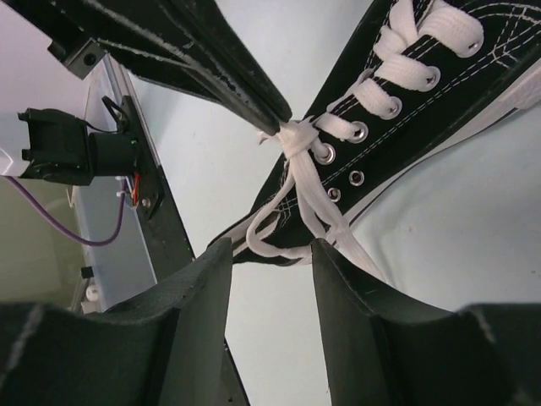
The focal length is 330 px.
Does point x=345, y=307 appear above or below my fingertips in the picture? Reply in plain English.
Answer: Point x=345, y=307 appears below the fingertips in the picture.
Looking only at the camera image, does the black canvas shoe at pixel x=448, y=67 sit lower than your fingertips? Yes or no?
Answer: No.
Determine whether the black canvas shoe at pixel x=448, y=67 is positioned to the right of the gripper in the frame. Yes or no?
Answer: Yes.
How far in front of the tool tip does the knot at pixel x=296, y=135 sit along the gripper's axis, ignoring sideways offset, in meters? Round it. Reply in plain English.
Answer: Depth-wise, along the approach, the knot at pixel x=296, y=135 lies in front of the fingers by 0.03 meters.
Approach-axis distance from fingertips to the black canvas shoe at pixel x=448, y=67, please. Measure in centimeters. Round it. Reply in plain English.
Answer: The gripper's remaining advance to be level with the black canvas shoe at pixel x=448, y=67 is 3 centimeters.
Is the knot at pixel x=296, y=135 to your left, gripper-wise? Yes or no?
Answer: No.
